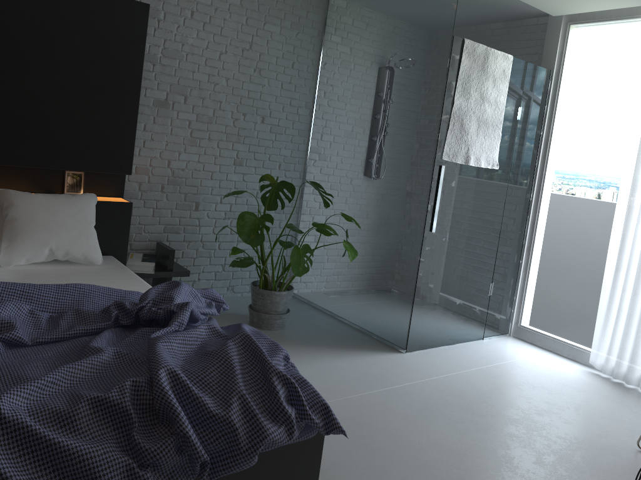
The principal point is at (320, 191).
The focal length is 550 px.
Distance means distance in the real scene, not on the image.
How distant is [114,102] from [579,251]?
134 inches

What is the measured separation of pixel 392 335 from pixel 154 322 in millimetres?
2091

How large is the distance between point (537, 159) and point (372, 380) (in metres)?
2.22

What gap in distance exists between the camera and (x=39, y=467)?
1262 millimetres

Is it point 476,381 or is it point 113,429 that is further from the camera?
point 476,381

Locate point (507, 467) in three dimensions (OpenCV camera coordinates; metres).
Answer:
(0.82, 1.21, 2.42)

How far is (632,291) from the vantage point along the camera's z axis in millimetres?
3615

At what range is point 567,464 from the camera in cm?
252

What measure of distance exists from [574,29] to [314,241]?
2596mm

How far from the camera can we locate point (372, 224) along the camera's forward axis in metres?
4.00

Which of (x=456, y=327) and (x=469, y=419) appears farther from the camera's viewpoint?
(x=456, y=327)

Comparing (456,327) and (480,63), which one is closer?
(480,63)

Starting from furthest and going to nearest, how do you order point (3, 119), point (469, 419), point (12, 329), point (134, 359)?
point (3, 119) > point (469, 419) > point (12, 329) > point (134, 359)

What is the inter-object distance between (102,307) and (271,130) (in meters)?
2.52

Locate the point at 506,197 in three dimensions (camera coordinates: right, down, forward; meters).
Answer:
(1.38, 0.05, 4.11)

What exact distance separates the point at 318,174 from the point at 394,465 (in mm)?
2595

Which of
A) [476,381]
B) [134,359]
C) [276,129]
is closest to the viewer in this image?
[134,359]

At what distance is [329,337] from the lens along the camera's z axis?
380 centimetres

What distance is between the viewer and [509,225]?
4.19 m

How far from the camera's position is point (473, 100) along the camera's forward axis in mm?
3711

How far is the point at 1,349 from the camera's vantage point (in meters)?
1.76

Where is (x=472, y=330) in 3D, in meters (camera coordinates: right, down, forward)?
(1.13, 1.04, 4.10)

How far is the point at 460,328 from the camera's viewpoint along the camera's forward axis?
4001 mm
